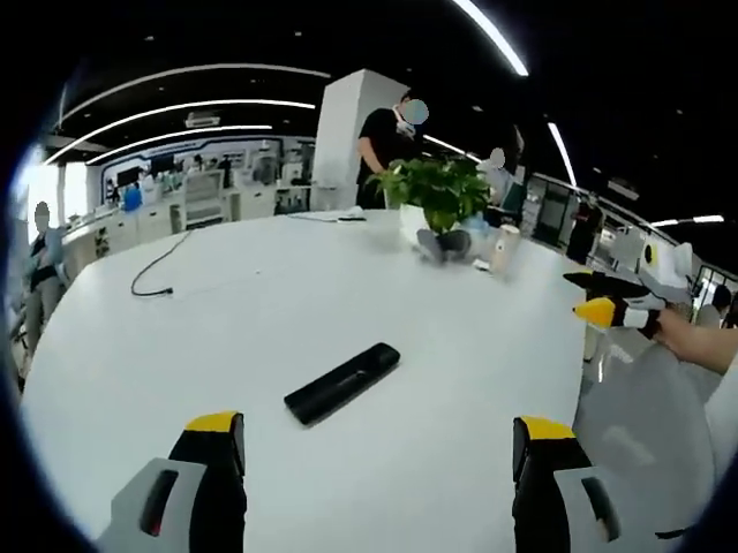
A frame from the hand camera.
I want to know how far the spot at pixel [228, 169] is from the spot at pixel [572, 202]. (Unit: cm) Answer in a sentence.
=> The vector from the spot at pixel [228, 169] to the spot at pixel [572, 202] has a length of 671 cm.
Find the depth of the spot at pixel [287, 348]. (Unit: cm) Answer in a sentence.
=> The depth of the spot at pixel [287, 348] is 30 cm.
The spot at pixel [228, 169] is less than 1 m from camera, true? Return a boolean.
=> false
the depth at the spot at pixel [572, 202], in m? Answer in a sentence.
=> The spot at pixel [572, 202] lies at roughly 4.06 m from the camera.
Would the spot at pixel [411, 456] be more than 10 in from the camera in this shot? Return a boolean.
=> false
